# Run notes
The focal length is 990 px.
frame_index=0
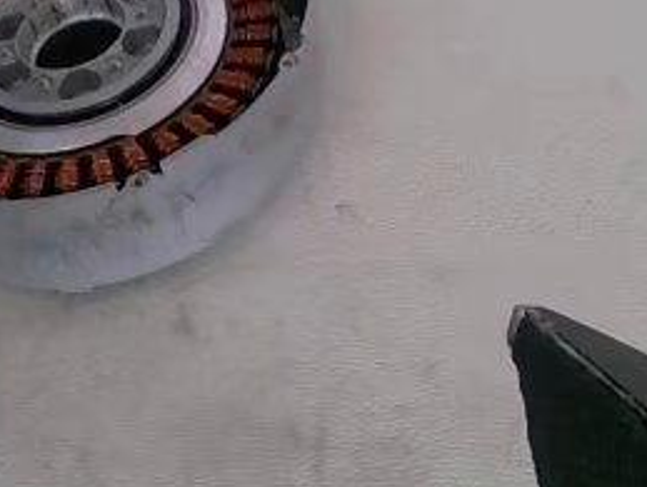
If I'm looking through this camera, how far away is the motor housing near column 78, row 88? 18.9 cm
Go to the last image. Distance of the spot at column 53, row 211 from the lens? 17.5 cm
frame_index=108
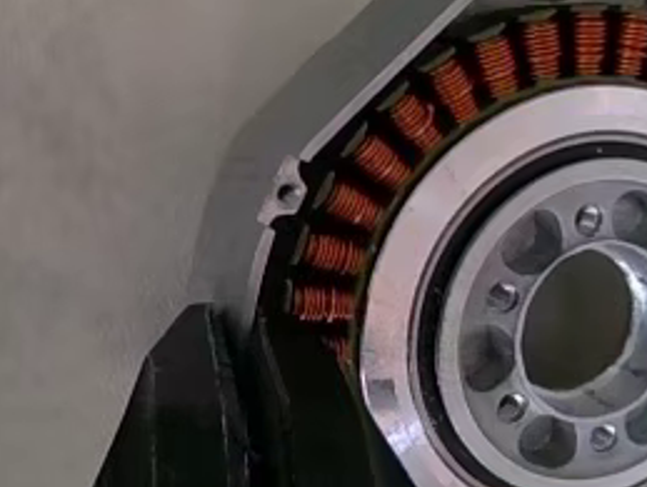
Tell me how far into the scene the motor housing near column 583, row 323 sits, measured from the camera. 11.6 cm
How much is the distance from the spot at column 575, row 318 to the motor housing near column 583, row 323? 0.1 cm
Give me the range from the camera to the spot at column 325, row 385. 8.1 cm
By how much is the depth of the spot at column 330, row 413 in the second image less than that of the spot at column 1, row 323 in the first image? 11.0 cm
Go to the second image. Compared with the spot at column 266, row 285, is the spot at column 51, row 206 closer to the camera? No
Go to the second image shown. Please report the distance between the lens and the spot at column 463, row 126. 10.3 cm
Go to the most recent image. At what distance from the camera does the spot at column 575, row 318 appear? 11.5 cm
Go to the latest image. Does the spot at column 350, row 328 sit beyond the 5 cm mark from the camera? Yes
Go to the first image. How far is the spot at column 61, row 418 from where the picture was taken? 17.7 cm
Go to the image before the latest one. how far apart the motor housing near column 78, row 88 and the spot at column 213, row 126 2.9 cm
